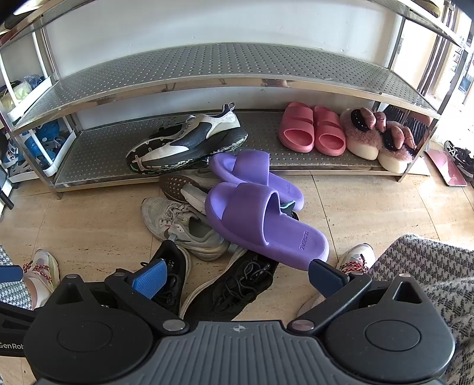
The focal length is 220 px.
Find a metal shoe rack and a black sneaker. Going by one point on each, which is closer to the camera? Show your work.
Metal shoe rack: pixel (94, 160), depth: about 58.7 cm
Black sneaker: pixel (219, 300), depth: about 35.0 cm
Compare the depths: 35.0 < 58.7
Closer to the camera: black sneaker
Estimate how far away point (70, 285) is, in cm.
6.7
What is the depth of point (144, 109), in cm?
68.8
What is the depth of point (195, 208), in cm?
42.7
